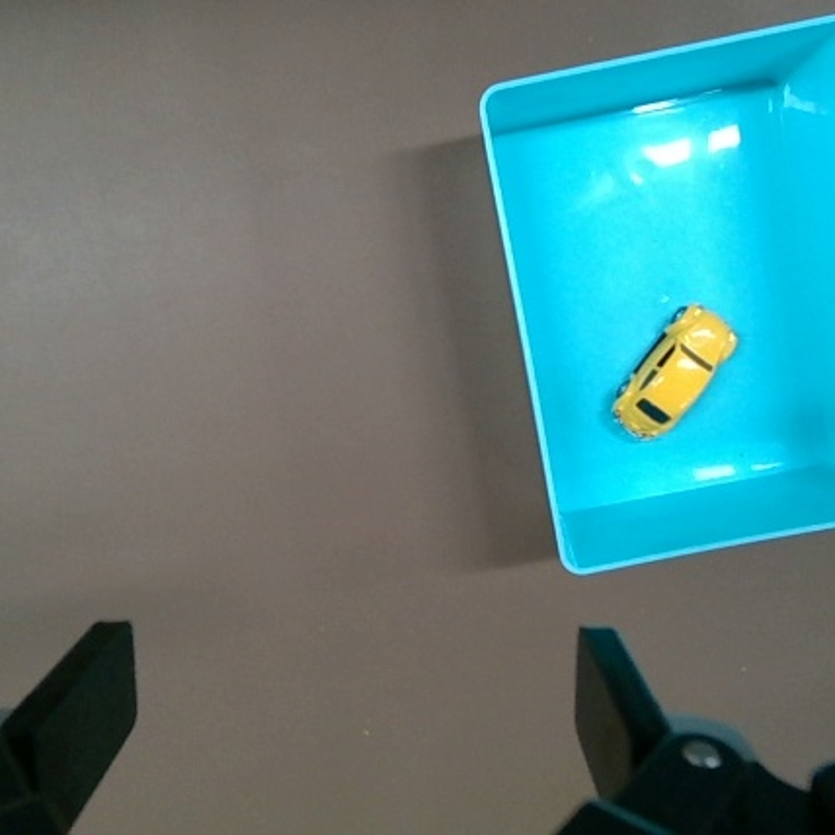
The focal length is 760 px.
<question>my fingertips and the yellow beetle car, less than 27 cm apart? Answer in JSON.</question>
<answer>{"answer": false}</answer>
